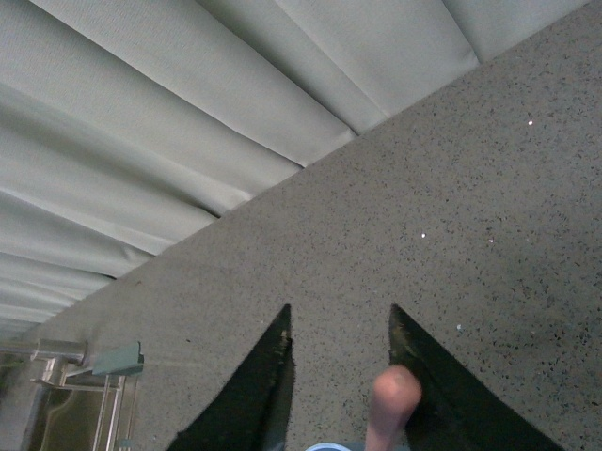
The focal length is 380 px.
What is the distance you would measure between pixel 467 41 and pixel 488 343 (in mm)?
260

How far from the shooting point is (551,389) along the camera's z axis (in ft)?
0.748

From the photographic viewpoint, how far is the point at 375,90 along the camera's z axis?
0.362 meters

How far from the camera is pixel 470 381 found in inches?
2.75

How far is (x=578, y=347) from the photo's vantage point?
8.90 inches

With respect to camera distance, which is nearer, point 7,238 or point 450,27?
point 450,27

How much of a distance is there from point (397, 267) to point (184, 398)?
0.346 metres

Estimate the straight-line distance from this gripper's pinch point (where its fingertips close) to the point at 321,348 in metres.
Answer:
0.280

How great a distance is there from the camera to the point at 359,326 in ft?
1.122

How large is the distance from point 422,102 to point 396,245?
149 mm

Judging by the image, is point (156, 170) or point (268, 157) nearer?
point (268, 157)

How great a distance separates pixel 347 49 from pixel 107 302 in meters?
0.725

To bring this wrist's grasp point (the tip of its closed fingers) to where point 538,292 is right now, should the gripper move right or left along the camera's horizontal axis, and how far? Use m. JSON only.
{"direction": "right", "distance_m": 0.152}

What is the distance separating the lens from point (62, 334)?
0.943m

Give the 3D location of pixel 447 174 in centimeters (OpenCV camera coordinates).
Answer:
(12.8, -4.9, 32.9)

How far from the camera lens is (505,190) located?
0.947 ft

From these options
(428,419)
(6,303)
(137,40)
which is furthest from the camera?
(6,303)

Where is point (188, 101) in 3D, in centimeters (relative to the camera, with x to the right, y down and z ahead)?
(-11.2, -12.8, 37.1)

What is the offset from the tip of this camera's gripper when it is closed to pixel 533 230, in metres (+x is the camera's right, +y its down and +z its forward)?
(0.158, -0.022, 0.165)

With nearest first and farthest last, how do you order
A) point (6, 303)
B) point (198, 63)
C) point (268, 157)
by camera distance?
1. point (198, 63)
2. point (268, 157)
3. point (6, 303)

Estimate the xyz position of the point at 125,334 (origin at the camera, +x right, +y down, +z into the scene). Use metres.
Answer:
(-0.323, 0.191, 0.684)

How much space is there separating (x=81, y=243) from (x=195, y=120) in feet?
1.386

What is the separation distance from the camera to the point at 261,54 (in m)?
0.354

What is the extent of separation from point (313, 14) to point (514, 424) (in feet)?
0.982

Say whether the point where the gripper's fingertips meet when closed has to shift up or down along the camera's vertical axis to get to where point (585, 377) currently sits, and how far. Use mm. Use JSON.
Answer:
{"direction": "down", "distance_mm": 64}

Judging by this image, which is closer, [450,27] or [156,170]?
[450,27]

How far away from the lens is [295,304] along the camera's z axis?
408 mm
